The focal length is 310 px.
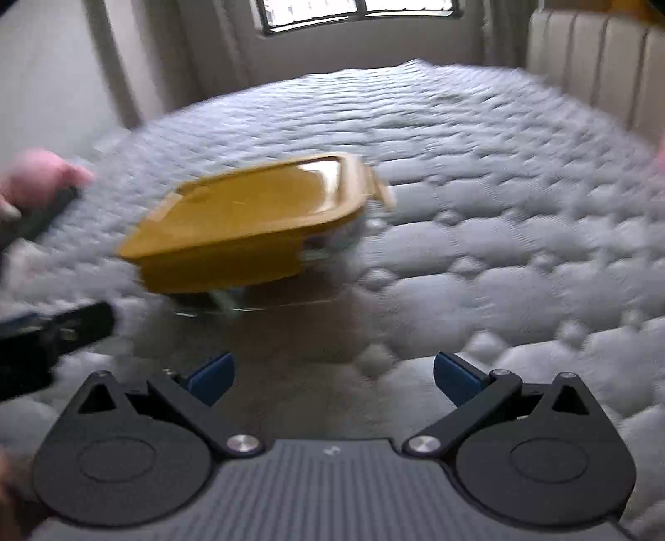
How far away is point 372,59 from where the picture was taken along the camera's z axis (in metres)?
1.624

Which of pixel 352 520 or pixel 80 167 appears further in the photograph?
pixel 80 167

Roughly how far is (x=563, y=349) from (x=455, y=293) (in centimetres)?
9.1

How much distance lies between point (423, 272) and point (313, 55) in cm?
204.3

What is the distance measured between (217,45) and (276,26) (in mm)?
419

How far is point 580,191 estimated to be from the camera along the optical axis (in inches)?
10.84

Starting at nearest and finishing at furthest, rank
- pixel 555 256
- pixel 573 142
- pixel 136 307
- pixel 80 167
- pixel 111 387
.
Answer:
pixel 111 387 < pixel 555 256 < pixel 136 307 < pixel 573 142 < pixel 80 167

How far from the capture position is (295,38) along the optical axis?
5.124 feet

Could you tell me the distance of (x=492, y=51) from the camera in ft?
4.349

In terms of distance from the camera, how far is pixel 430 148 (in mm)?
388

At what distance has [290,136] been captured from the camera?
51.4 cm

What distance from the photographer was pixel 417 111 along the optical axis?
0.519 metres

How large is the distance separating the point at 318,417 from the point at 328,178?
0.169 metres

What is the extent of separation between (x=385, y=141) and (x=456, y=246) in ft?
0.842

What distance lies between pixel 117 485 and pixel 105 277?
370 mm

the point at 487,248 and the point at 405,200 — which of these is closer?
the point at 487,248

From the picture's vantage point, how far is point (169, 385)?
0.075 metres

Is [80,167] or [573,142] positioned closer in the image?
[573,142]

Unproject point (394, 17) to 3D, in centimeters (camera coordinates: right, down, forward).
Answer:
(39.7, -167.3, 141.2)

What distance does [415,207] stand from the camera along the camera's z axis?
11.61 inches

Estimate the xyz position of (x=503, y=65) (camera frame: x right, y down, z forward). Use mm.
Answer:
(1083, -1351, 1369)

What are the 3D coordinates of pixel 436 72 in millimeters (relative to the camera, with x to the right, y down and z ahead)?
(355, -705, 838)

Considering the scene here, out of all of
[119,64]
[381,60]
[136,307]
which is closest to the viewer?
[136,307]
